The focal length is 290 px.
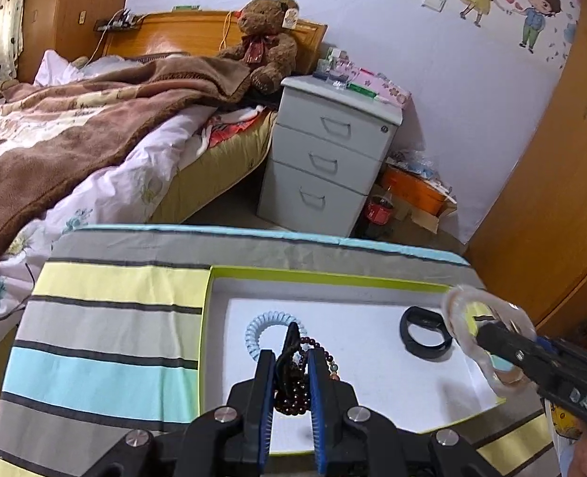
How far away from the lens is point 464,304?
0.16m

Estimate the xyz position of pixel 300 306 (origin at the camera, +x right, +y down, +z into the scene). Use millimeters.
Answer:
(6, 63, 266)

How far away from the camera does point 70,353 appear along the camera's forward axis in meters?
0.17

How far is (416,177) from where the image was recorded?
1153 millimetres

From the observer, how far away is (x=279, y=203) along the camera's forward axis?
112.6 cm

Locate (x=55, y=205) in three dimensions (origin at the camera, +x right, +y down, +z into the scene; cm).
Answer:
(-39.9, -7.6, 36.9)

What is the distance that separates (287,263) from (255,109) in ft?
2.75

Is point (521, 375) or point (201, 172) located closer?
point (521, 375)

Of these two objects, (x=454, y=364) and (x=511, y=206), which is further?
(x=511, y=206)

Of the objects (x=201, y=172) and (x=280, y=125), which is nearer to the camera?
(x=201, y=172)

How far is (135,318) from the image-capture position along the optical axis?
213mm

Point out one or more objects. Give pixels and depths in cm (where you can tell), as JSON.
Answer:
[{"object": "green-rimmed tray", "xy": [323, 276], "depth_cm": 26.4}, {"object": "bed", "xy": [59, 147], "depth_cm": 50.9}, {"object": "pale blue coil hair tie", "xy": [255, 332]}, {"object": "striped cloth", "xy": [115, 331], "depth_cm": 19.9}, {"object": "black band", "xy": [425, 335]}, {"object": "grey drawer cabinet", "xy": [328, 157], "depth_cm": 96.1}]

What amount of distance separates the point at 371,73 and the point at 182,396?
1257 millimetres

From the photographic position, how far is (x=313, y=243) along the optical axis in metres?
0.34

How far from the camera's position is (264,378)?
86 millimetres

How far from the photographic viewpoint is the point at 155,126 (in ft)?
1.97

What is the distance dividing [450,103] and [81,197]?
137.8 cm

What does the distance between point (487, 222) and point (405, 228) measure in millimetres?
455
